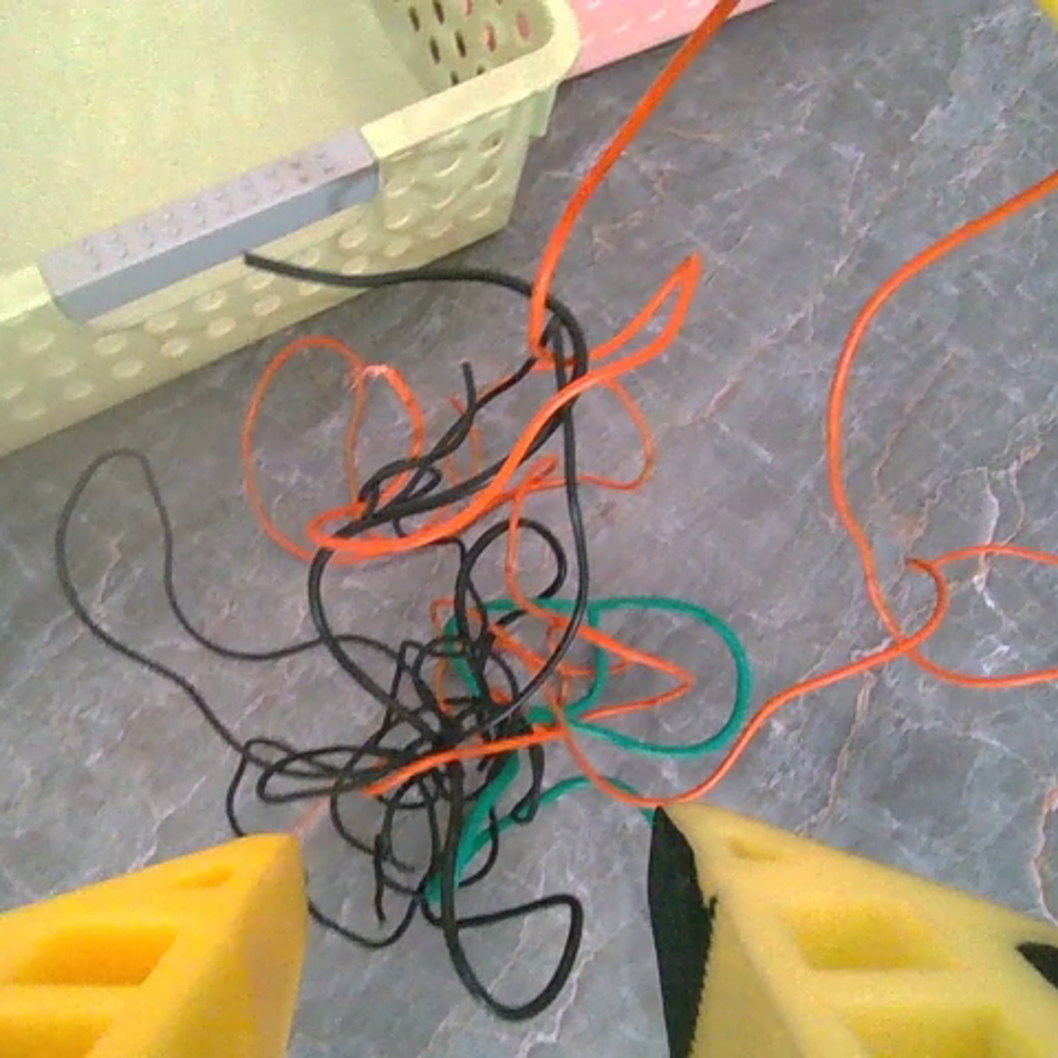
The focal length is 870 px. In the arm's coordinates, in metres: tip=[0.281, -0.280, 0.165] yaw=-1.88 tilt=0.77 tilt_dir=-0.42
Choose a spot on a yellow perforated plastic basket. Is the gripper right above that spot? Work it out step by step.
Yellow perforated plastic basket: pixel (23, 188)
Spot straight below the gripper: (426, 827)
Error right in the picture: about -0.133 m
Error up in the picture: about 0.201 m
Picture right, in the arm's axes = (cos(yaw), sin(yaw)) = (cos(-1.88), sin(-1.88)) = (-0.304, -0.953)
Picture up, in the arm's axes = (-sin(yaw), cos(yaw)) = (0.953, -0.304)
Move = error right * picture right + error up * picture up = -0.133 * (-0.304, -0.953) + 0.201 * (0.953, -0.304) = (0.232, 0.066) m
Goal = tip + move = (0.281, -0.280) + (0.232, 0.066) = (0.513, -0.214) m
Length of the move = sqrt(0.232^2 + 0.066^2) = 0.241 m
Lined up (within 0.02 m)? 0.241 >= 0.02, so no
